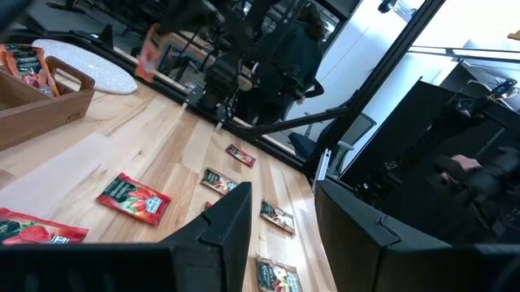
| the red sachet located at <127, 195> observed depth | 327 millimetres |
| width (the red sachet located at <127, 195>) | 73 millimetres |
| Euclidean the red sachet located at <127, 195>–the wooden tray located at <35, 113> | 138 millimetres |
